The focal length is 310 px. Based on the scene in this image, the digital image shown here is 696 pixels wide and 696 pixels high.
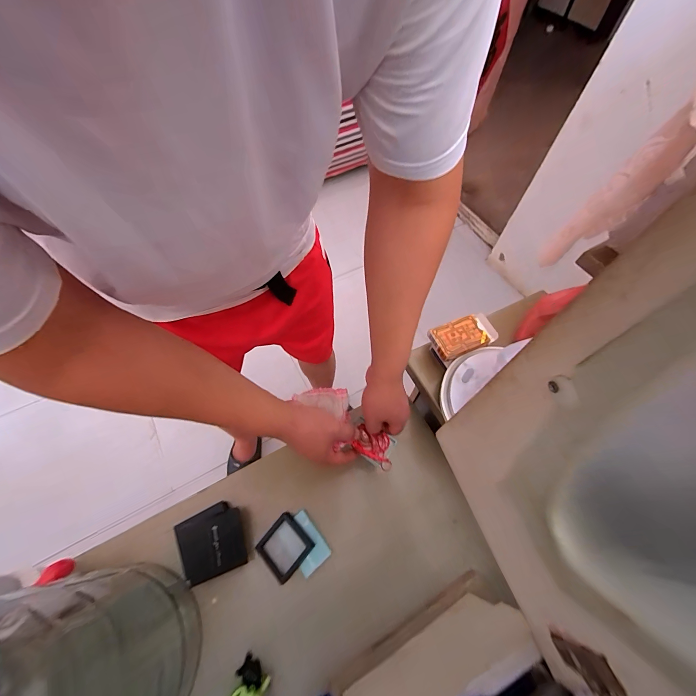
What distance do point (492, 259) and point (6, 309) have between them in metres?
1.680

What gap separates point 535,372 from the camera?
0.590 ft

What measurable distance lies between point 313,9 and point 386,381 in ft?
1.125

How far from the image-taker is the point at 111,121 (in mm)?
145

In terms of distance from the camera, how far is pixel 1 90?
12.0 cm

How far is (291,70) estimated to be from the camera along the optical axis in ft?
0.566

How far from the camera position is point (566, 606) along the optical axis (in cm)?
21.5

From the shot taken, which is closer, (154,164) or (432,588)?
(154,164)

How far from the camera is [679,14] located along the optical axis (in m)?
0.637

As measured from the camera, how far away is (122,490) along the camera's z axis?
1003 mm

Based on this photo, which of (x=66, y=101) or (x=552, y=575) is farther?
(x=552, y=575)

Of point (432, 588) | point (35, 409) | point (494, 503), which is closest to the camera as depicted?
point (494, 503)

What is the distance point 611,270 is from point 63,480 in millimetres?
1312

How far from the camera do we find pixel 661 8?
689 mm

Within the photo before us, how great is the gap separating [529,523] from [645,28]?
45.99 inches

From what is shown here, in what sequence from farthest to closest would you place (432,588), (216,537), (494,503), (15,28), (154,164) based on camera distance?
(432,588) → (216,537) → (494,503) → (154,164) → (15,28)

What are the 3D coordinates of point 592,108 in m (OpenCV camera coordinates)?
(0.700, -0.687, 0.880)

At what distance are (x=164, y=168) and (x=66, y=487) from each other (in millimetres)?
1156

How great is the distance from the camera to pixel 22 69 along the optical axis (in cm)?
12.0

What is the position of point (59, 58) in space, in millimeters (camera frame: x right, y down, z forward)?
(-116, -117, 123)

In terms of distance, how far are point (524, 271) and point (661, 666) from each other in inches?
55.31

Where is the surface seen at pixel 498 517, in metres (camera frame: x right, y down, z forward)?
(0.131, 0.147, 0.267)

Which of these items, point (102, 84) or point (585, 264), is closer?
point (102, 84)
